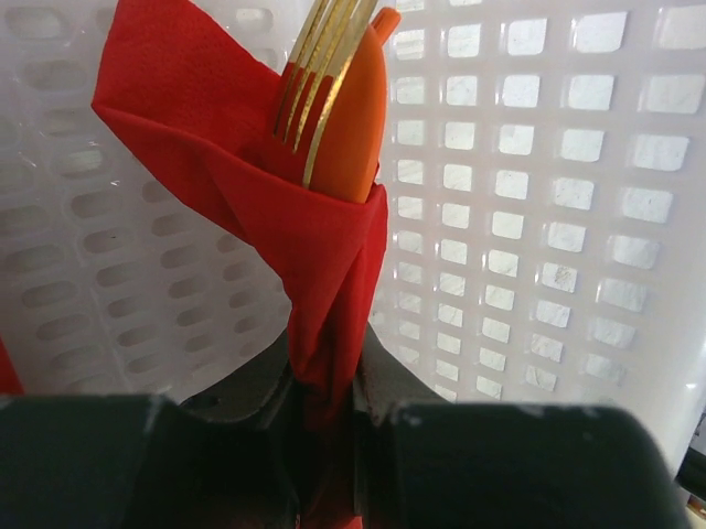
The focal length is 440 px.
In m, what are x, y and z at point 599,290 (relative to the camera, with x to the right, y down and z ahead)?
(0.056, 0.005, 0.097)

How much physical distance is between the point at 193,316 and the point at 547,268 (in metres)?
0.103

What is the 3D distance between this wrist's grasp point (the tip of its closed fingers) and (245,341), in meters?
0.032

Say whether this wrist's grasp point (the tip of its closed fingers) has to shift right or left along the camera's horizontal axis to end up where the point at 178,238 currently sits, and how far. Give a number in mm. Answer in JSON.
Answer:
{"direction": "left", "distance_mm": 45}

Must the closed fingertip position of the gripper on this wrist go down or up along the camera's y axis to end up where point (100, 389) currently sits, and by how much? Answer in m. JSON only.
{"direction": "down", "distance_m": 0.018}

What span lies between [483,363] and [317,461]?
59mm

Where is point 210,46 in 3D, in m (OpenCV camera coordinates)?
(-0.030, -0.048, 0.092)

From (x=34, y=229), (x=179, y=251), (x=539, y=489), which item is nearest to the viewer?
(x=539, y=489)

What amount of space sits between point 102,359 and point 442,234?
10.2cm

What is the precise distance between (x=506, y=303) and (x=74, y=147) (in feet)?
0.373

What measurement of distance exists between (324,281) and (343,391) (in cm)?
2.4

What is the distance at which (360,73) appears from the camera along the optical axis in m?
0.078

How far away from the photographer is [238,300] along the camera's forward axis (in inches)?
5.65

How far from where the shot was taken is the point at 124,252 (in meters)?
0.117

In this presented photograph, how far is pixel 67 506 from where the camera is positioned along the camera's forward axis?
29mm

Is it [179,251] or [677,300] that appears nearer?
[677,300]

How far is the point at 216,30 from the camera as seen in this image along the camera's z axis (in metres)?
0.092

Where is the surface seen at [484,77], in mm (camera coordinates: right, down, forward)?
(30, -42, 95)

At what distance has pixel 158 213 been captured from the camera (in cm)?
11.9

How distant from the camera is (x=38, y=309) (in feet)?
0.350

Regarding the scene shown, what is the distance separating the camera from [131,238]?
0.385 feet

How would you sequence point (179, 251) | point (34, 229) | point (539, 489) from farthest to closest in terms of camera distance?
point (179, 251) > point (34, 229) > point (539, 489)

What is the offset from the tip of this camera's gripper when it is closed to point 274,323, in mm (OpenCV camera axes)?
(-22, 2, 6)

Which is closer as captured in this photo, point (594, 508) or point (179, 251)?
point (594, 508)

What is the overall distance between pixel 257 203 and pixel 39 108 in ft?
0.183

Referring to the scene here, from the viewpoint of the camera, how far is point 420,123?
4.35 inches
